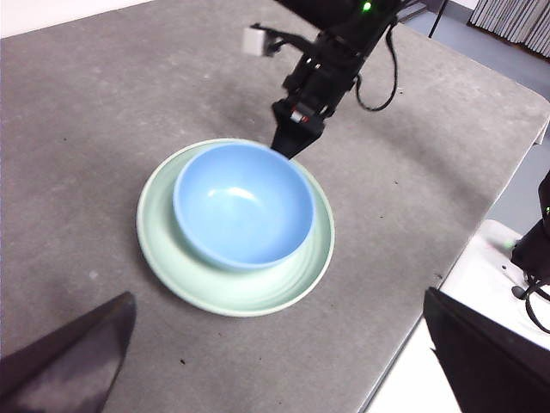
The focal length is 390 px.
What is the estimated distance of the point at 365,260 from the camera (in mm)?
488

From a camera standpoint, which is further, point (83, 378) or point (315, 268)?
point (315, 268)

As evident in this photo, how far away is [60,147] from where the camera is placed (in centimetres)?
52.3

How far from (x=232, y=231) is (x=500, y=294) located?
0.34 metres

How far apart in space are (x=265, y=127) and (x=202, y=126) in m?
0.10

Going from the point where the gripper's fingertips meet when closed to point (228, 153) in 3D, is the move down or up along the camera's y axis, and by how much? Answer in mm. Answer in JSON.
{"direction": "up", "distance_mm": 91}

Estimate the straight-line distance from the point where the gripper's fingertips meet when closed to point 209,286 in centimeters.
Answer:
28.6

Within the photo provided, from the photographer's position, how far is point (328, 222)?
1.535 feet

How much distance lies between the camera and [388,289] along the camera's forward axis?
46.6cm

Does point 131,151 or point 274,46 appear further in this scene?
point 131,151

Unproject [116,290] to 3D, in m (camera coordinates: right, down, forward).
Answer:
(-0.171, 0.086, 0.406)

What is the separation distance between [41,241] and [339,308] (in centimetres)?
33.5

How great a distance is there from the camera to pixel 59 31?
2.298 feet

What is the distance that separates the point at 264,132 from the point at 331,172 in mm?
126

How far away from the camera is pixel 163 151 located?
55.1cm

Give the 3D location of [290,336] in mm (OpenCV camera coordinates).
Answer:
(10, 135, 405)

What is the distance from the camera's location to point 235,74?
2.329ft

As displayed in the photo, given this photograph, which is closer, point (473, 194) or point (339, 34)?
point (339, 34)

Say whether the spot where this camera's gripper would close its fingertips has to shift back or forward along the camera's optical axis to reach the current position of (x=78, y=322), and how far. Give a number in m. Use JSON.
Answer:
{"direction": "back", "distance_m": 0.023}

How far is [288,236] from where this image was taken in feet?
1.45

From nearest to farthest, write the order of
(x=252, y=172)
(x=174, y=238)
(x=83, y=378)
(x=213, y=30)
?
1. (x=83, y=378)
2. (x=174, y=238)
3. (x=252, y=172)
4. (x=213, y=30)

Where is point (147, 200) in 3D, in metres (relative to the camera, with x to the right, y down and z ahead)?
(-0.144, -0.008, 0.419)

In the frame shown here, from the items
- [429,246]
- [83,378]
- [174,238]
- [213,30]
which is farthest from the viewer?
[213,30]

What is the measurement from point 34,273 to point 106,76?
14.53 inches

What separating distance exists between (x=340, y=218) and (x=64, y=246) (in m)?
0.33

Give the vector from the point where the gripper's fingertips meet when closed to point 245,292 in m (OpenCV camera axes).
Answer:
(-0.038, 0.058, 0.280)

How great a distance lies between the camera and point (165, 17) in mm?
799
